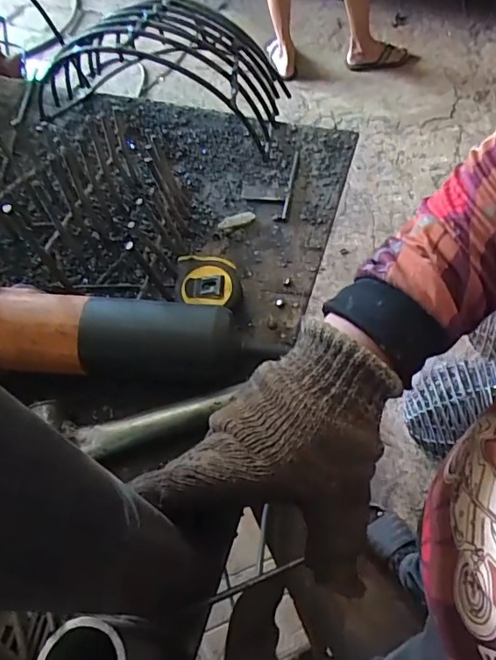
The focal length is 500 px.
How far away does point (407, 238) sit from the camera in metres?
0.301

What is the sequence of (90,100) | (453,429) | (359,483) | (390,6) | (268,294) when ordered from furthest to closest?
1. (390,6)
2. (453,429)
3. (90,100)
4. (268,294)
5. (359,483)

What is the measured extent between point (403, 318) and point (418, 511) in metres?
1.052

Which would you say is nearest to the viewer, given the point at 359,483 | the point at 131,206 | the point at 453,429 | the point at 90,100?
the point at 359,483

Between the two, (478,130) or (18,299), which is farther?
(478,130)

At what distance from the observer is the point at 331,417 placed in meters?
0.270

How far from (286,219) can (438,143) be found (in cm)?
156.5

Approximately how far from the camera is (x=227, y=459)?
26.9 centimetres

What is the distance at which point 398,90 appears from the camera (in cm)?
188.9

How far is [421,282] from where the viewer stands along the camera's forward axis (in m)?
0.280

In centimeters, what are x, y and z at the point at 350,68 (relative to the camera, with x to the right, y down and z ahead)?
(40.5, -103.7, 197.4)

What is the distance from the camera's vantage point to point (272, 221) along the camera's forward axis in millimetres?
462

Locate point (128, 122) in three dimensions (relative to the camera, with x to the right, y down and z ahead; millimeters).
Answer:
(-129, -223, 535)

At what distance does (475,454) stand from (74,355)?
0.884ft

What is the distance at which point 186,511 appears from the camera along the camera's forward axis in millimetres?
267

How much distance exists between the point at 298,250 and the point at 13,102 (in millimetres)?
377

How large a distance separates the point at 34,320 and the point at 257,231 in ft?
0.689

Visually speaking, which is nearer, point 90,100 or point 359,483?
point 359,483

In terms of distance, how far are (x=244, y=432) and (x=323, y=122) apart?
1782mm

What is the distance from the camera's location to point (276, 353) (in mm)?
385

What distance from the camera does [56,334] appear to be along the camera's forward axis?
1.137 ft

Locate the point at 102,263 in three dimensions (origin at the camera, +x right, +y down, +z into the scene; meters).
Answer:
(-0.132, -0.061, 0.451)

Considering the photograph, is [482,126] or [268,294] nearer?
[268,294]
